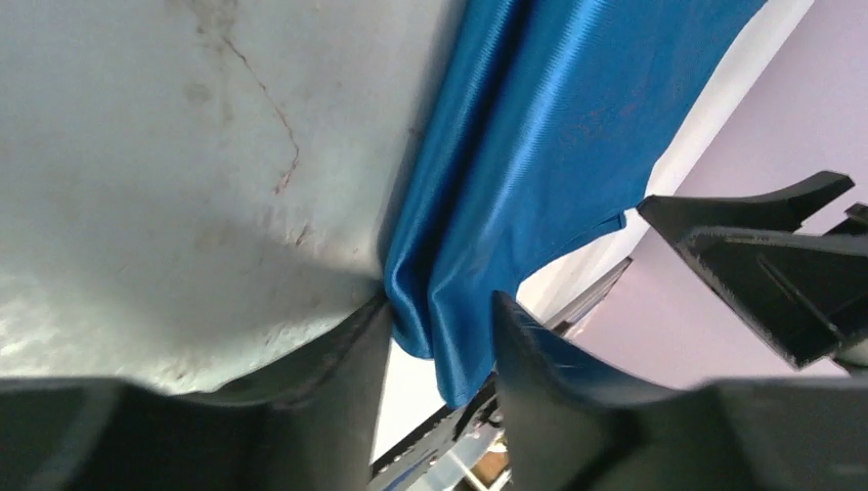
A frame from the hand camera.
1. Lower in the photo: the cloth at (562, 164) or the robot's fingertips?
the robot's fingertips
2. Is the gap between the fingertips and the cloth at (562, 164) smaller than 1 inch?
no
